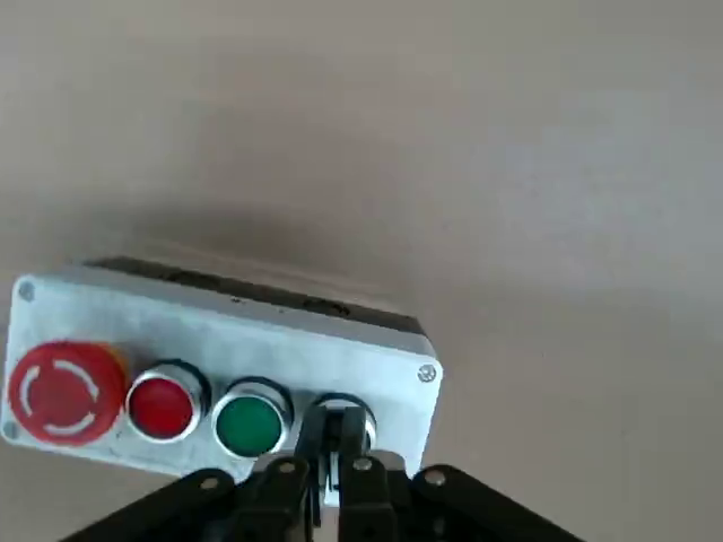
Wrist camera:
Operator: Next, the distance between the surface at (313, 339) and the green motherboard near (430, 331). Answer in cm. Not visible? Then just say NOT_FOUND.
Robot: NOT_FOUND
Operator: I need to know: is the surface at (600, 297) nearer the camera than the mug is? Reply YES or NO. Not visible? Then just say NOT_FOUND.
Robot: NOT_FOUND
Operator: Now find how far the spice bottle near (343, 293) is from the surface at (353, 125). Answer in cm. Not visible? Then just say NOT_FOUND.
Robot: NOT_FOUND
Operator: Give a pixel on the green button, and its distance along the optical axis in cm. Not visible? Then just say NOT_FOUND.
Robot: (251, 426), 15.8 cm
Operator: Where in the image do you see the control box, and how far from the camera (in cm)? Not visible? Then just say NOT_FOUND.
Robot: (306, 368), 16.6 cm
